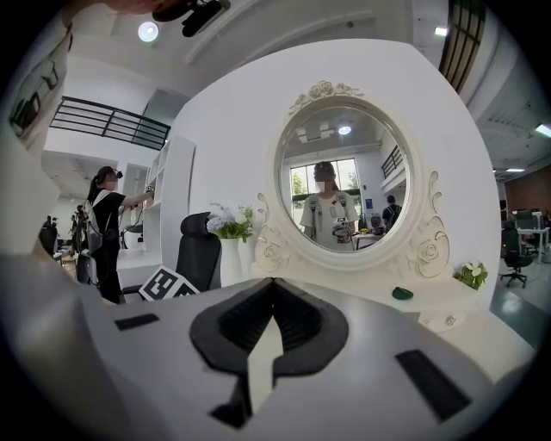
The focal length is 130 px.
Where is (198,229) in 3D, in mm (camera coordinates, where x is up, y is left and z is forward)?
(-87, 484, 736)

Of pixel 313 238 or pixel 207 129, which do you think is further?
pixel 207 129

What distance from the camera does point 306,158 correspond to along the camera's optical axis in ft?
1.563

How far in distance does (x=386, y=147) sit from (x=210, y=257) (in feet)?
3.067

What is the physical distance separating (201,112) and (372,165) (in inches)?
71.54

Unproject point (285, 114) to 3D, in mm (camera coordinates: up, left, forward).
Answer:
(429, -38, 468)

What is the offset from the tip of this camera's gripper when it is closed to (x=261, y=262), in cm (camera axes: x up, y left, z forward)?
(-12.9, 5.2, 38.1)

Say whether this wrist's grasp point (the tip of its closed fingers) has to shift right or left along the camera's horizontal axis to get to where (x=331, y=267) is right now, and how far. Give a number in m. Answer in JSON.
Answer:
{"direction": "right", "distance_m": 0.172}

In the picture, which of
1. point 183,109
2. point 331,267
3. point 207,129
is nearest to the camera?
point 331,267

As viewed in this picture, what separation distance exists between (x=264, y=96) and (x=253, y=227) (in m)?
0.704

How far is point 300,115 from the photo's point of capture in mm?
452

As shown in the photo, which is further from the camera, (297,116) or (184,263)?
(184,263)

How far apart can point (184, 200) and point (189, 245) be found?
0.449 metres

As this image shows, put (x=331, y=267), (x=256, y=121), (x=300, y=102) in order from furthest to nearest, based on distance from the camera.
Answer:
(x=256, y=121) > (x=300, y=102) > (x=331, y=267)

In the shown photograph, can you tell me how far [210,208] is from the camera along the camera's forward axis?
779 mm

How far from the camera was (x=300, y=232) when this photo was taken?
431 mm

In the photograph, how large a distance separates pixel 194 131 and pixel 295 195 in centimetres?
151.8

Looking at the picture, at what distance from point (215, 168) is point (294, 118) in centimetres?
55.4

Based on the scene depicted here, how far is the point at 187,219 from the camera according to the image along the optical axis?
82.2 centimetres

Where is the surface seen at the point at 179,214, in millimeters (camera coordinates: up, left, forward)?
(5, 838, 974)

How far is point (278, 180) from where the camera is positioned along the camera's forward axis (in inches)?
19.12

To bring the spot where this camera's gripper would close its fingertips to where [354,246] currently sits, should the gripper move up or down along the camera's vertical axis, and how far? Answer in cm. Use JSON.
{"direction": "down", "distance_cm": 4.4}

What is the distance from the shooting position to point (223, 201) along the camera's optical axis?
0.669m

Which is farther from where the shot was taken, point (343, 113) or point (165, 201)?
point (165, 201)

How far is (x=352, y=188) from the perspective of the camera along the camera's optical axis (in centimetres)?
39.4

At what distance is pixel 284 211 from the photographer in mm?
458

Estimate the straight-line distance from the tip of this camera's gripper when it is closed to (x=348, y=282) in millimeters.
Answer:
347
